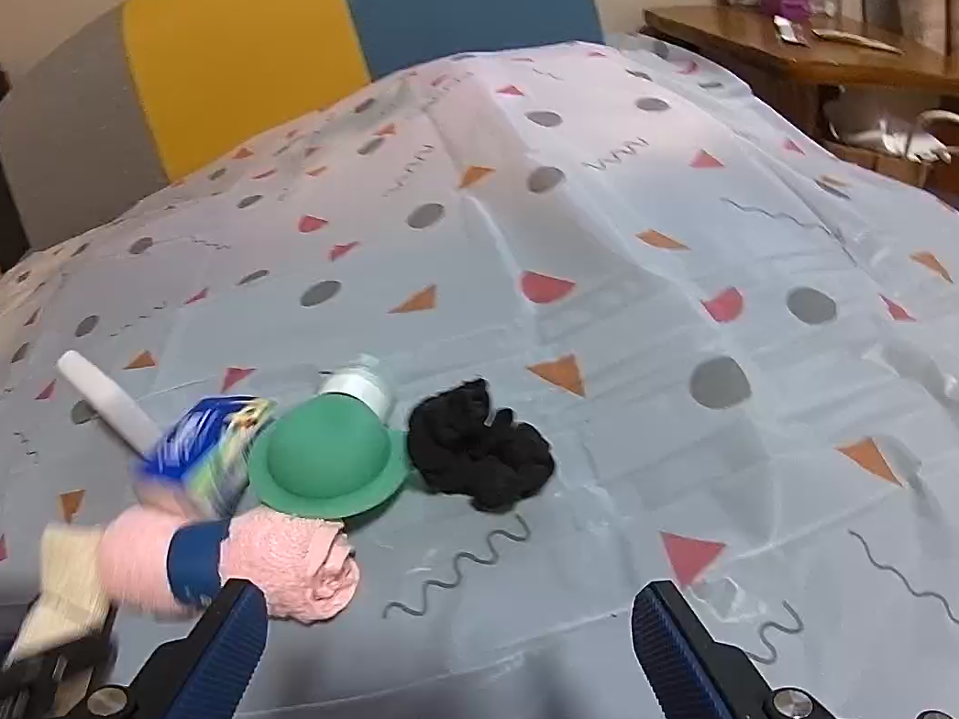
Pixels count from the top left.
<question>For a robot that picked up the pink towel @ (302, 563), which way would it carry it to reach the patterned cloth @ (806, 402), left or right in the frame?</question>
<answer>right</answer>
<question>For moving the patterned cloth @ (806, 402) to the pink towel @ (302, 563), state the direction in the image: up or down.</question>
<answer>down</answer>
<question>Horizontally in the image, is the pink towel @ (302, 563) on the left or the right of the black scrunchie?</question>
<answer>left</answer>
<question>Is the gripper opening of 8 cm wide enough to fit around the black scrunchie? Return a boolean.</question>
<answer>True</answer>
